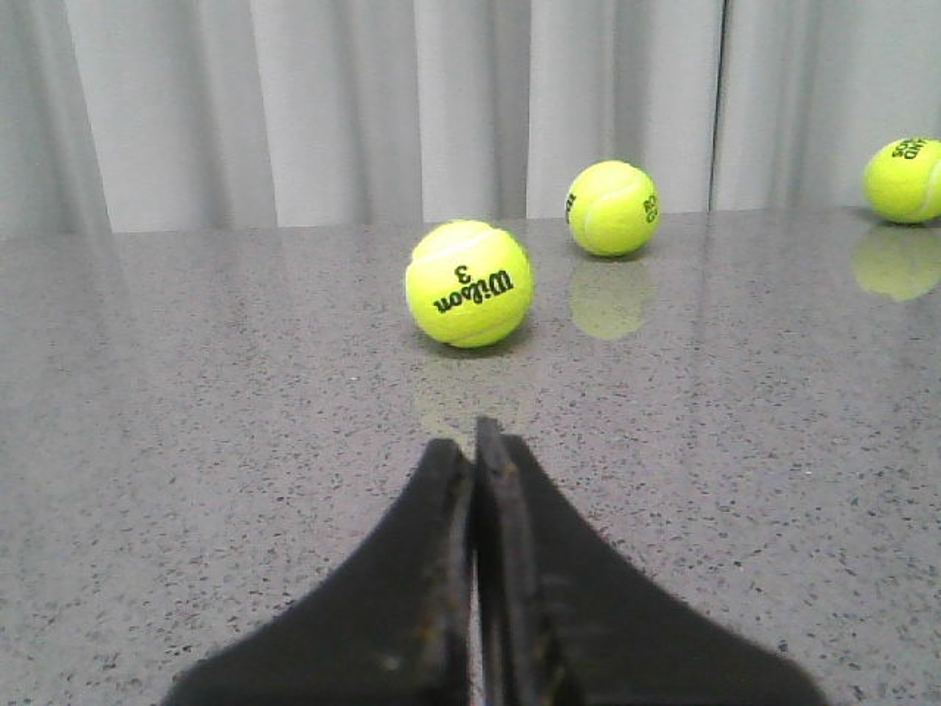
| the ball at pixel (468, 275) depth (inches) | 14.5 |
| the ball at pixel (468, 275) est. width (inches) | 2.7 |
